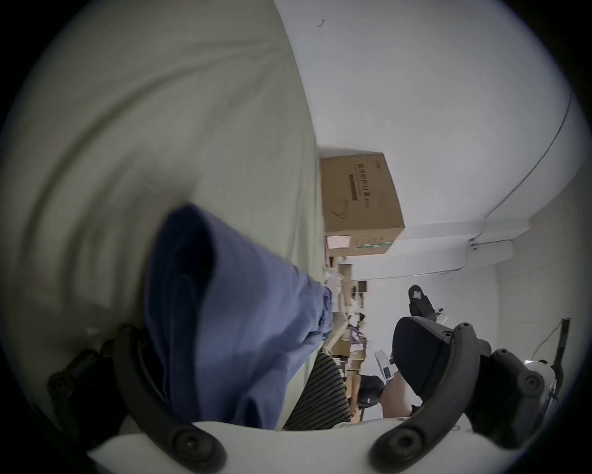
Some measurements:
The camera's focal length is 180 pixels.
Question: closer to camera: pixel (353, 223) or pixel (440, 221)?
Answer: Pixel (353, 223)

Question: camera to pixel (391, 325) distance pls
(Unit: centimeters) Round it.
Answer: Approximately 282 cm

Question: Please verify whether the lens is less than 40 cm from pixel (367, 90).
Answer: No

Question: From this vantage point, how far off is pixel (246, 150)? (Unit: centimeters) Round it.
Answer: Approximately 20 cm

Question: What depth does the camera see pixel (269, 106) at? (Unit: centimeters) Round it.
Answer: Approximately 29 cm

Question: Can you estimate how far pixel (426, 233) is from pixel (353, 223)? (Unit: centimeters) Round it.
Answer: Approximately 201 cm

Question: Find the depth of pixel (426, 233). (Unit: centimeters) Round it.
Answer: Approximately 216 cm

